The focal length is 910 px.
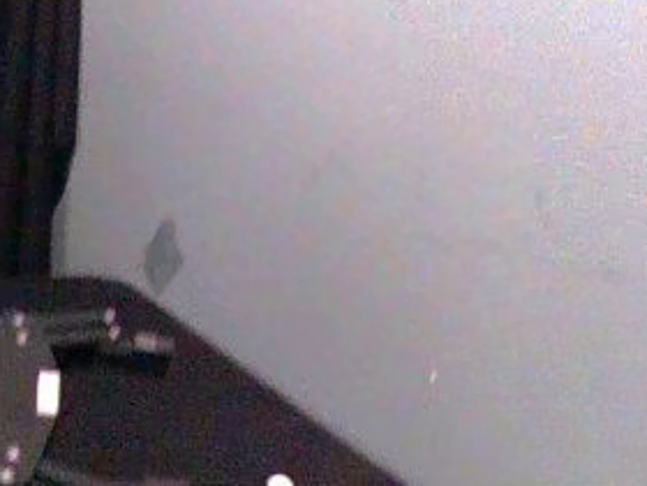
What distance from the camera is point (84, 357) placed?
1.271 feet

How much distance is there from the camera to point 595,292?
1.603 ft

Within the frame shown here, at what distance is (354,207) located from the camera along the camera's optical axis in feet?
2.059

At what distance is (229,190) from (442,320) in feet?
0.791

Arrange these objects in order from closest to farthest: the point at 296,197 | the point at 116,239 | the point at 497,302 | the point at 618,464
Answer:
the point at 618,464 → the point at 497,302 → the point at 296,197 → the point at 116,239

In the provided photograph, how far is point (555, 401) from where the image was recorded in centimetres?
51.2

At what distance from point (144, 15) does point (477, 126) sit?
0.407m

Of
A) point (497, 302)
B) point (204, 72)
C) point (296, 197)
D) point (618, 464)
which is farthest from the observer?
point (204, 72)

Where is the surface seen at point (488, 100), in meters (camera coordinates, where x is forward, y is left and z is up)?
(0.533, -0.094, 0.082)

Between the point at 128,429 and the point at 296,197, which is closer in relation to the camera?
the point at 128,429

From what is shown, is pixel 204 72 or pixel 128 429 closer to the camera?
pixel 128 429

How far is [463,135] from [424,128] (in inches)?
1.28

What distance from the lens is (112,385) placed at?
2.183 feet

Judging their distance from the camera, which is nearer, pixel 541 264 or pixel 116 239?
pixel 541 264

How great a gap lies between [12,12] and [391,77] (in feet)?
1.576

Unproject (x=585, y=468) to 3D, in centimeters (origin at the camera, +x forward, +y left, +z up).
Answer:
(50.0, -13.8, -12.0)

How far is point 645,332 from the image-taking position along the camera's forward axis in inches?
18.44

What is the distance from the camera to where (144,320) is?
2.614ft

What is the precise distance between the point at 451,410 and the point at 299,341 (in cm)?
15.1

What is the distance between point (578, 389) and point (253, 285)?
0.296 meters

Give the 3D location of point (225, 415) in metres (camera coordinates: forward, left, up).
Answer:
(0.647, 0.071, -0.123)

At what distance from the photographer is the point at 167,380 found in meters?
0.685

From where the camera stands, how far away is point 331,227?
0.646m
